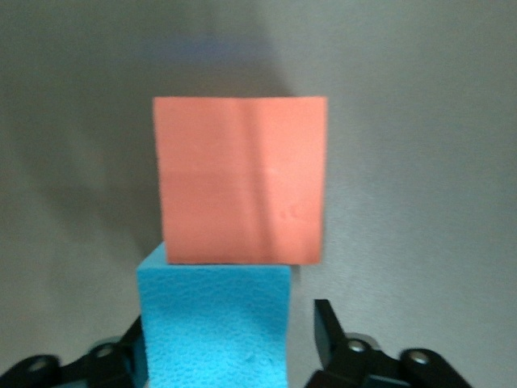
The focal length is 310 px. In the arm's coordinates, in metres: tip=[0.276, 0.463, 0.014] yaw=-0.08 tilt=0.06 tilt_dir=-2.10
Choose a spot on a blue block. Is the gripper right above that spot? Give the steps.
Blue block: at (214, 323)
Spot straight below the gripper: (239, 309)
Gap right in the picture ≈ -0.006 m
Gap up in the picture ≈ 0.019 m (as if seen from straight overhead; perspective puts the point's pixel below the landing spot)
Picture right, in the arm's axes = (cos(yaw), sin(yaw)) = (cos(-0.08), sin(-0.08)) = (0.997, -0.080)
Picture up, in the arm's axes = (-sin(yaw), cos(yaw)) = (0.080, 0.997)
Move = gap right * picture right + gap up * picture up = -0.006 * (0.997, -0.080) + 0.019 * (0.080, 0.997) = (-0.004, 0.019) m
Target = tip + move = (0.276, 0.463) + (-0.004, 0.019) = (0.272, 0.482) m
Distance to move = sqrt((-0.004)^2 + 0.019^2) = 0.019 m
Lined up (within 0.02 m)? 0.019 < 0.02, so yes
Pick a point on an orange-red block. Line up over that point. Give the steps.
Orange-red block: at (241, 180)
Spot straight below the gripper: (239, 309)
Gap right in the picture ≈ 0.006 m
Gap up in the picture ≈ 0.073 m
Picture right, in the arm's axes = (cos(yaw), sin(yaw)) = (cos(-0.08), sin(-0.08)) = (0.997, -0.080)
Picture up, in the arm's axes = (-sin(yaw), cos(yaw)) = (0.080, 0.997)
Move = gap right * picture right + gap up * picture up = 0.006 * (0.997, -0.080) + 0.073 * (0.080, 0.997) = (0.012, 0.072) m
Target = tip + move = (0.276, 0.463) + (0.012, 0.072) = (0.288, 0.535) m
Distance to move = sqrt(0.012^2 + 0.072^2) = 0.073 m
Lined up already (within 0.02 m)? 0.073 >= 0.02, so no
